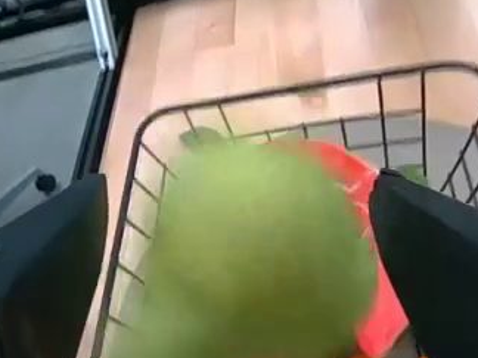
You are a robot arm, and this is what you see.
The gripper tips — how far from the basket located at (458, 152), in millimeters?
332 mm

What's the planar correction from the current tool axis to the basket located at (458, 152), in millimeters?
right by 191 mm, down by 108 mm

